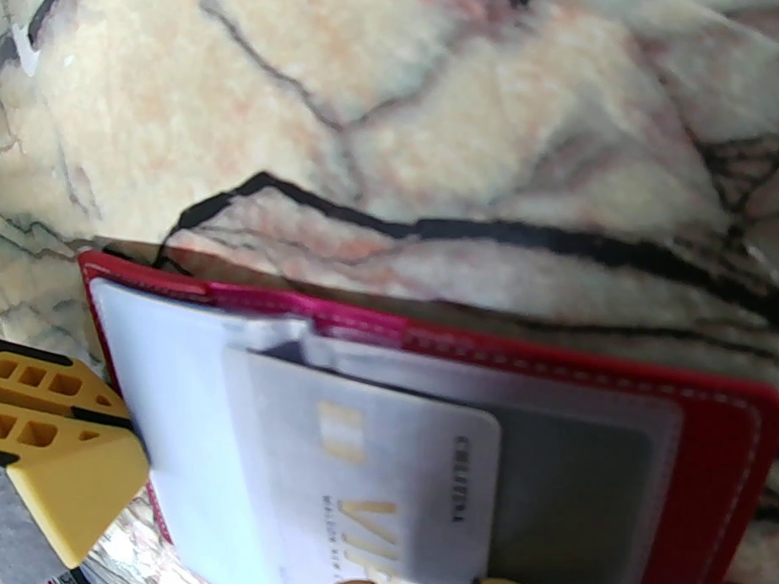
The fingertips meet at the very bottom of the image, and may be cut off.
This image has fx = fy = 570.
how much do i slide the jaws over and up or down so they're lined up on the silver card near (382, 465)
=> left: 10 mm, up: 15 mm
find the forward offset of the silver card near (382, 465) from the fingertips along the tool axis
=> 9 mm
